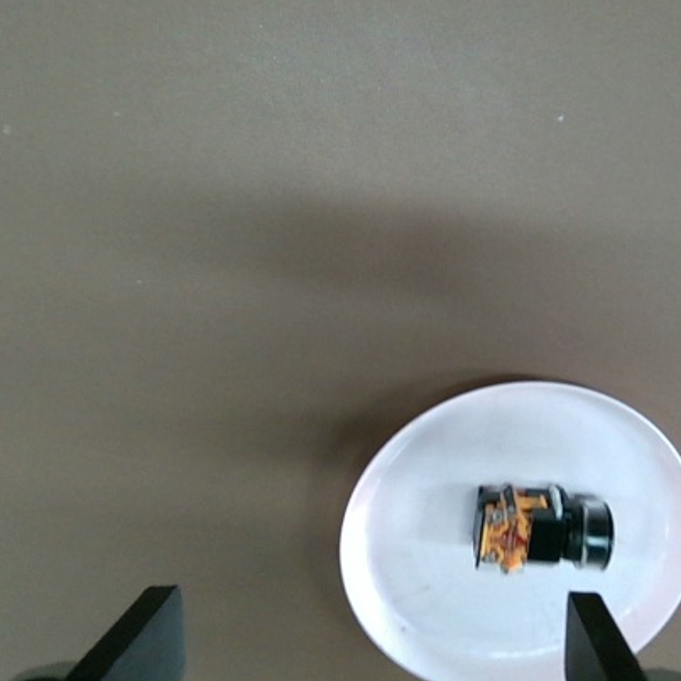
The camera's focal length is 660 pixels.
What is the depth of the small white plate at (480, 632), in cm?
34.4
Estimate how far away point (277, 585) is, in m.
0.355
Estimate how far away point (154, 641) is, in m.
0.135
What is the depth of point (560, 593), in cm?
36.3
